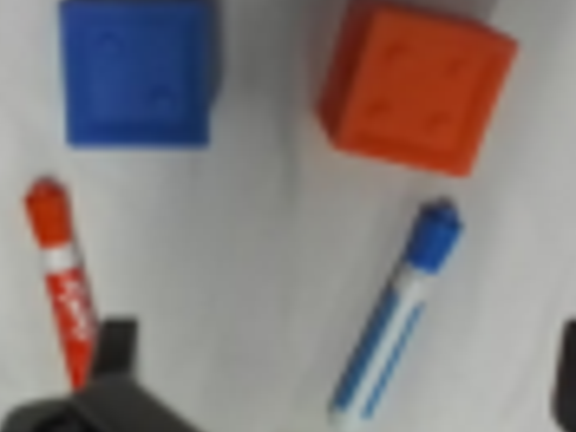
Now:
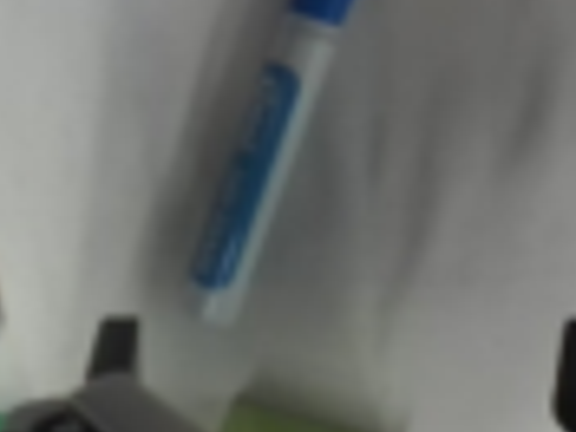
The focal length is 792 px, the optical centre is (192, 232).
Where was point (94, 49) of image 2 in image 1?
[177, 241]
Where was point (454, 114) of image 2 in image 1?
[400, 280]
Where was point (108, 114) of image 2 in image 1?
[184, 277]
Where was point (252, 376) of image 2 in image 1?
[268, 430]
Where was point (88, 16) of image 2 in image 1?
[174, 222]
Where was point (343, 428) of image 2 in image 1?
out of view
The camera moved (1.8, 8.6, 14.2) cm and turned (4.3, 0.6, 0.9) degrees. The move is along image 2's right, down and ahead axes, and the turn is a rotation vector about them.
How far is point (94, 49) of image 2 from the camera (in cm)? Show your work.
In image 1: (177, 241)
Lens distortion: small
Without the rotation = (177, 241) rotated by (-4.3, -0.6, -0.9) degrees = (169, 301)
Shift in y = 301 − 49 = 252 px
Pixels from centre = 301 − 232 = 69 px
Depth = (focal length × move down − pixels from centre × move ahead) ÷ shift = (792 × 8.6 − 69 × 14.2) ÷ 252 = (6811.2 − 979.8) ÷ 252 = 5831.4 ÷ 252 = 23.1 cm
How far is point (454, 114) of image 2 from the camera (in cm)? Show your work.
In image 1: (400, 280)
Lens distortion: small
Without the rotation = (400, 280) rotated by (-4.3, -0.6, -0.9) degrees = (394, 337)
Shift in y = 337 − 114 = 223 px
Pixels from centre = 337 − 232 = 105 px
Depth = (focal length × move down − pixels from centre × move ahead) ÷ shift = (792 × 8.6 − 105 × 14.2) ÷ 223 = (6811.2 − 1491) ÷ 223 = 5320.2 ÷ 223 = 23.9 cm
